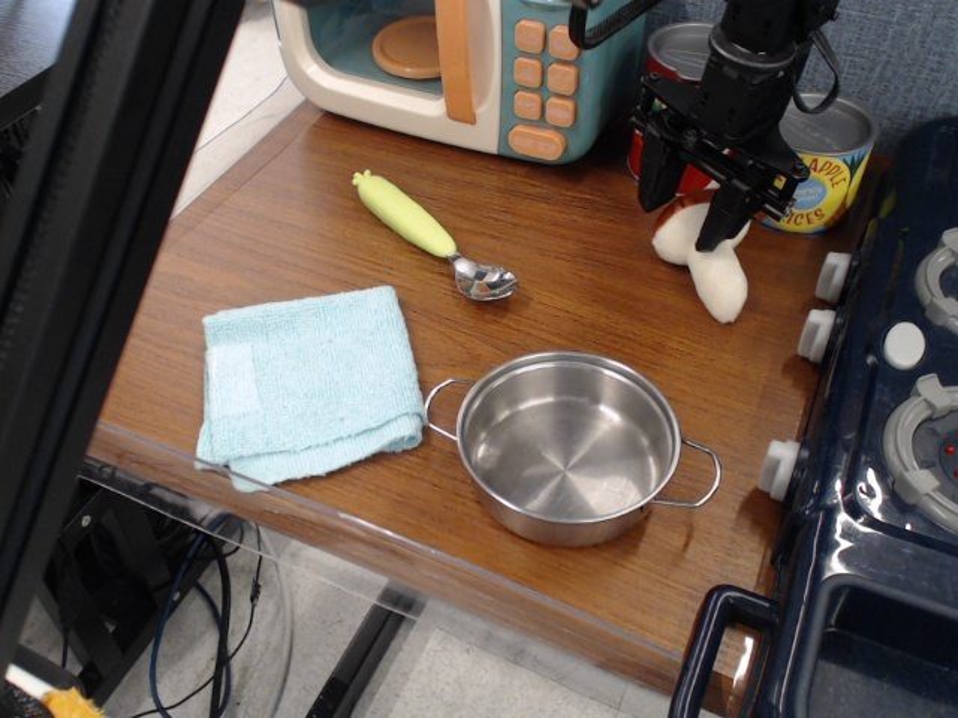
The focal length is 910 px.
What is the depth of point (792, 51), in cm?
42.1
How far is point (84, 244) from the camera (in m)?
0.162
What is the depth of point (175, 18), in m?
0.157
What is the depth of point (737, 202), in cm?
45.7
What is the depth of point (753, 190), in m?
0.449
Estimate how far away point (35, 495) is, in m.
0.177
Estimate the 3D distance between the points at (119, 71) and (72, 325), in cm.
4.7
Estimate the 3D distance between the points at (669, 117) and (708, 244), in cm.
7.0
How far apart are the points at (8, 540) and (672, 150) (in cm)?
38.8
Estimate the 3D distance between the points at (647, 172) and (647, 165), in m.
0.005
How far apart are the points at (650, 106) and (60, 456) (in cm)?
38.6
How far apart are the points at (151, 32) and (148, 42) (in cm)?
0.2
